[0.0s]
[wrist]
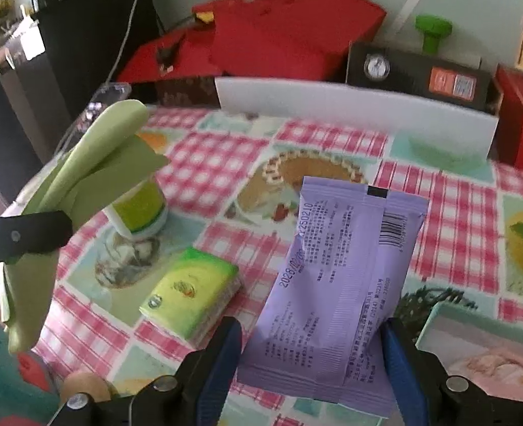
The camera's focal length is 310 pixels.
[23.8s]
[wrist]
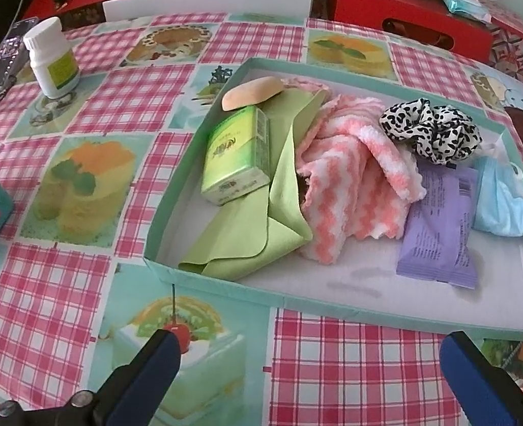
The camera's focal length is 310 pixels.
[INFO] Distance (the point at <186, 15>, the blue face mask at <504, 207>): 19.8 inches
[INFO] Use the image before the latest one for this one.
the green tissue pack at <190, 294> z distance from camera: 7.8 inches
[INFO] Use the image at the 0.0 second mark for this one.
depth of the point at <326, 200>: 5.4 inches
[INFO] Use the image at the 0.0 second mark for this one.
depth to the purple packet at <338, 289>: 4.4 inches
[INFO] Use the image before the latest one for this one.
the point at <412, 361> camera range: 3.0 inches
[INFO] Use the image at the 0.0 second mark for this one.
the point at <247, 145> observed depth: 13.7 inches
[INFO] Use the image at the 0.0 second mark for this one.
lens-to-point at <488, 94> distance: 11.3 inches
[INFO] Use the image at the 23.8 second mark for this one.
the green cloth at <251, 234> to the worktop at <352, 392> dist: 4.4 inches
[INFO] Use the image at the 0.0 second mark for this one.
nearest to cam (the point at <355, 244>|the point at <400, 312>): the point at <355, 244>
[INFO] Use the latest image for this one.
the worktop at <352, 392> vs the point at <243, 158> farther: the point at <243, 158>
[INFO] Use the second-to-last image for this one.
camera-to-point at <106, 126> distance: 6.4 inches
